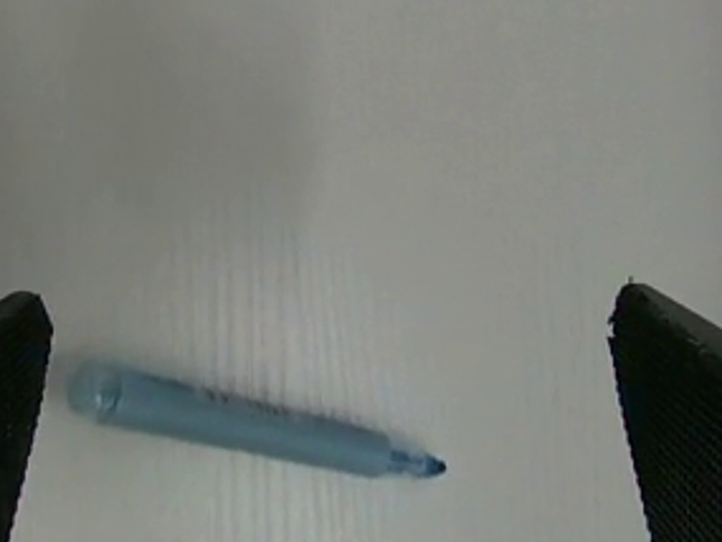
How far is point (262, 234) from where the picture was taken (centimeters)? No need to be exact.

Approximately 22 cm.

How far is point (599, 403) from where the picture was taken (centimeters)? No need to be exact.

Approximately 31 cm.

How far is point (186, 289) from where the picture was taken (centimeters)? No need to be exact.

Approximately 20 cm.

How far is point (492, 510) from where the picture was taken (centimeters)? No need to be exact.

Approximately 28 cm.

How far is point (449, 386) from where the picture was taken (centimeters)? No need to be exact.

Approximately 26 cm.

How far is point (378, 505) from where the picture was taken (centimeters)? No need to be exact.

Approximately 25 cm.

